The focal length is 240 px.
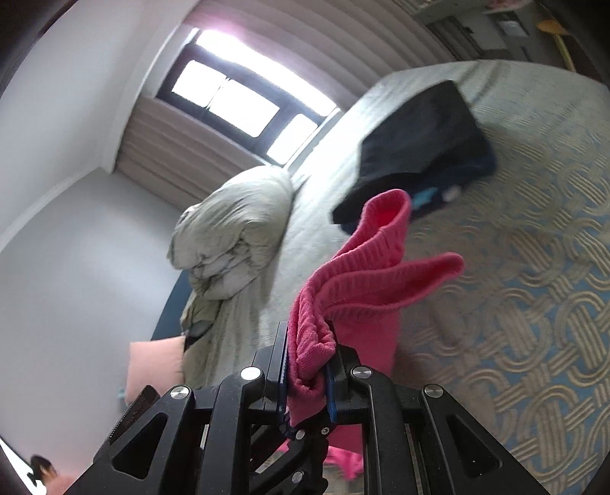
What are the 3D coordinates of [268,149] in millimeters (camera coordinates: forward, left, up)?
(2185, 385, 1211)

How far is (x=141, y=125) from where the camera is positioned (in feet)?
5.367

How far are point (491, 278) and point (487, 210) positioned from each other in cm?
9.7

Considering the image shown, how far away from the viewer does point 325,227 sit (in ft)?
2.064

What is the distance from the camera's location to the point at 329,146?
1.060 m

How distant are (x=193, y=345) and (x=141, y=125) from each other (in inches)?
88.32

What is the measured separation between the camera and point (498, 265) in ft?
0.635

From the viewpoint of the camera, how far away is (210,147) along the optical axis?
1.925 metres

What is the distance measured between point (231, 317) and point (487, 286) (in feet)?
3.130

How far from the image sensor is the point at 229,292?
1100 millimetres

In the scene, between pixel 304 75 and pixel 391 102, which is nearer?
pixel 391 102

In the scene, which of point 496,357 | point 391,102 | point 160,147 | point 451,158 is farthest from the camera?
point 160,147

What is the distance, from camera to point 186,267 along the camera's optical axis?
3.446 feet

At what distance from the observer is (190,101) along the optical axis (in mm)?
1735

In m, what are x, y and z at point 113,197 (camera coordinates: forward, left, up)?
(1.696, 1.949, 0.703)

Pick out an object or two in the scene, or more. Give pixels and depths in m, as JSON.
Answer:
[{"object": "ribbed waistband", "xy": [366, 259], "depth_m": 0.137}]

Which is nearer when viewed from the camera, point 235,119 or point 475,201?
point 475,201

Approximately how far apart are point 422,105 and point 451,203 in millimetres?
179
